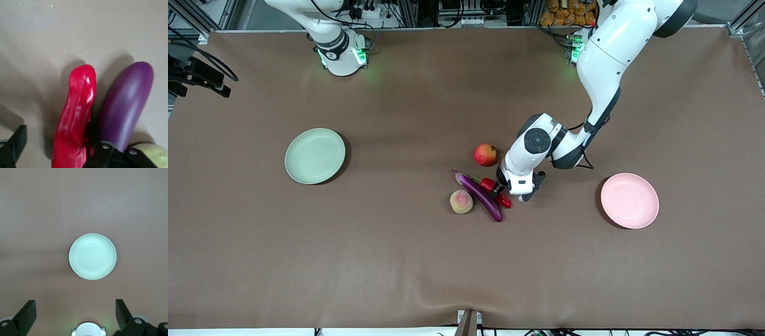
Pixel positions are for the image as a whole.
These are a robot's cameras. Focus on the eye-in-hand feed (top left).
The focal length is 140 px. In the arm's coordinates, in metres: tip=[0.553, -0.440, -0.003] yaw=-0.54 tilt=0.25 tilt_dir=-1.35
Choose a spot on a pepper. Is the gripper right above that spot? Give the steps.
Pepper: pixel (75, 119)
Going straight down, the gripper lands at: (57, 136)
Error right in the picture ≈ 0.015 m
Error up in the picture ≈ 0.037 m
Picture right, in the arm's axes = (cos(yaw), sin(yaw)) = (cos(-0.54), sin(-0.54)) = (0.858, -0.514)
Picture up, in the arm's axes = (-sin(yaw), cos(yaw)) = (0.514, 0.858)
Move = error right × picture right + error up × picture up = 0.015 × (0.858, -0.514) + 0.037 × (0.514, 0.858) = (0.032, 0.024) m
New position = tip + move = (0.553, -0.440) + (0.032, 0.024) = (0.585, -0.416) m
Distance to move = √(0.032² + 0.024²) = 0.040 m
Lined up (within 0.02 m)? 0.040 ≥ 0.02, so no
